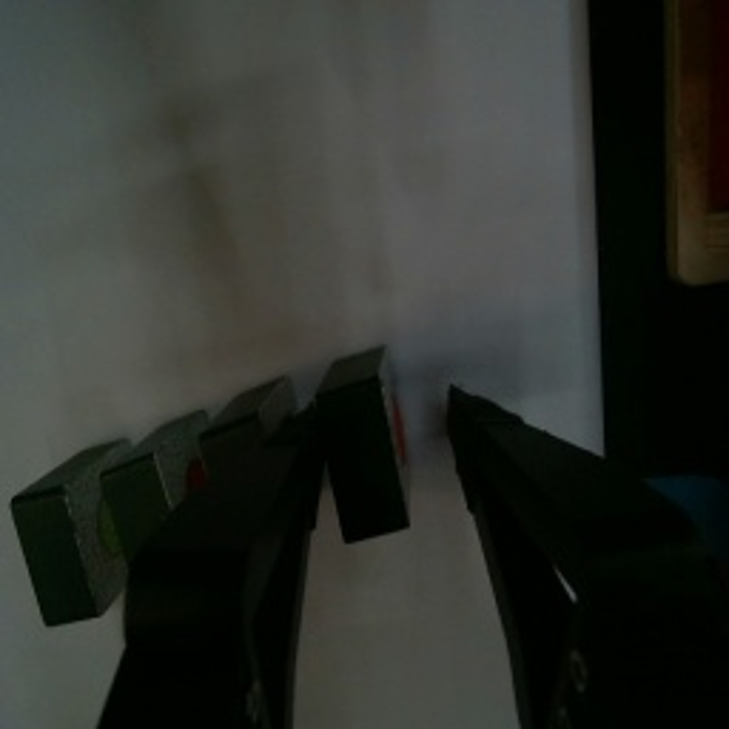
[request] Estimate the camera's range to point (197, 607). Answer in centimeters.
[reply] 7.0
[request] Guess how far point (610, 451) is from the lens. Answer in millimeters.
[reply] 148
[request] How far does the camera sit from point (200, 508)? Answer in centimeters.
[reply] 8.4
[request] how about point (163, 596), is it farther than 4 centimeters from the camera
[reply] yes
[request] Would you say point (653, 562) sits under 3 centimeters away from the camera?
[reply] no
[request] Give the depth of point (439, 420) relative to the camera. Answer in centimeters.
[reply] 15.3
